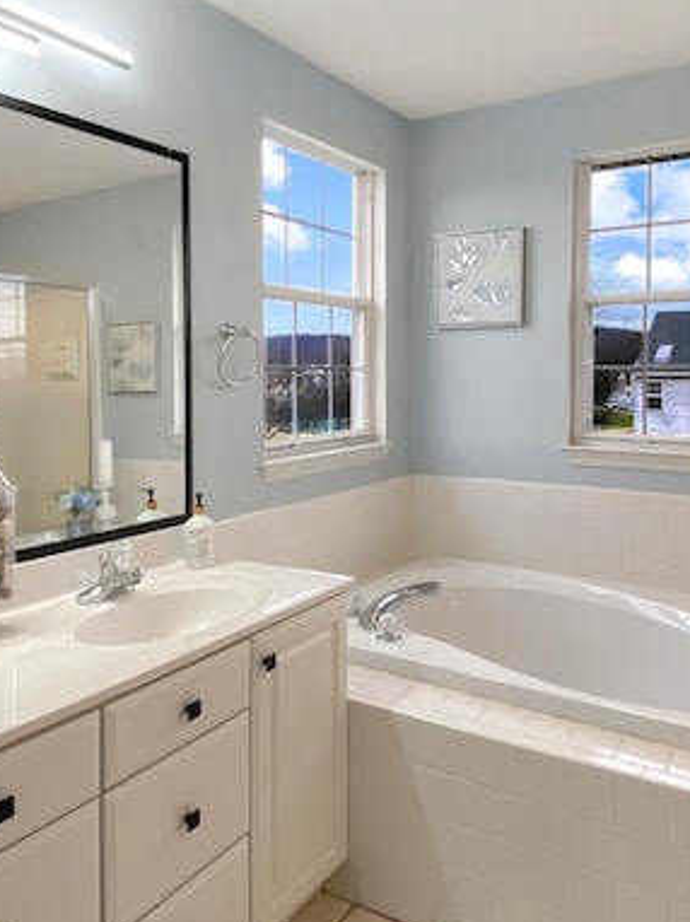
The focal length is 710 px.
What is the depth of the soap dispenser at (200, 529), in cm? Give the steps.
Opposite edges: (199, 490), (199, 568)
Physical size: about 22.6 cm
Size in pixels = 568 - 490 = 78 px
Depth = focal length * physical size / size in pixels = 710 * 22.6 / 78 = 205.7 cm
